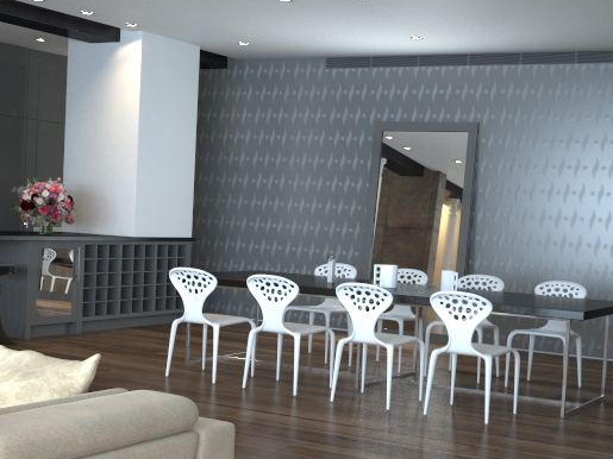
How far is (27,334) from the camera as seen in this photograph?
31.8ft

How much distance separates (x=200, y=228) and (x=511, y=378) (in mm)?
5167

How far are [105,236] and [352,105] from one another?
9.89ft

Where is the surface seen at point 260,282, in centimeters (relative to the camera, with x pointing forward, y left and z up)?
(748, 32, -38)

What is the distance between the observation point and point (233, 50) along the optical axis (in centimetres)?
1169

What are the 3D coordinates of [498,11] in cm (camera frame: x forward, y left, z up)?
(858, -156, 178)

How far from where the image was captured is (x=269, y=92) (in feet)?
39.8

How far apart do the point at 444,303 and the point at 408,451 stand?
1298 mm

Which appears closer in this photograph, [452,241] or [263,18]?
[263,18]

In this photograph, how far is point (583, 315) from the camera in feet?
22.2

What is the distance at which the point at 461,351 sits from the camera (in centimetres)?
672

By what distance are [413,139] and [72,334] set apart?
399cm

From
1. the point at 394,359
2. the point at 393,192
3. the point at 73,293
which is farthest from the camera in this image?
the point at 393,192

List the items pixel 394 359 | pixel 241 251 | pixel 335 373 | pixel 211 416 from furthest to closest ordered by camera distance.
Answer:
pixel 241 251
pixel 394 359
pixel 335 373
pixel 211 416

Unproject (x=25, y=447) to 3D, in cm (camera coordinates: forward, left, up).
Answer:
(269, 70, -55)

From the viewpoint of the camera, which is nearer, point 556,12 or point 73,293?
point 556,12

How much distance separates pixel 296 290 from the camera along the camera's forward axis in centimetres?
732

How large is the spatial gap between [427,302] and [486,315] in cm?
81

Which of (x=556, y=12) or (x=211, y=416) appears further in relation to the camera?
(x=556, y=12)

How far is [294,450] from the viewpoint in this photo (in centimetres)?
566

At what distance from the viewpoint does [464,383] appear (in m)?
8.21

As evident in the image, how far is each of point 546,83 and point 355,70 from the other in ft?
7.21

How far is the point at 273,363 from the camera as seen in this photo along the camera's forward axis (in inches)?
344
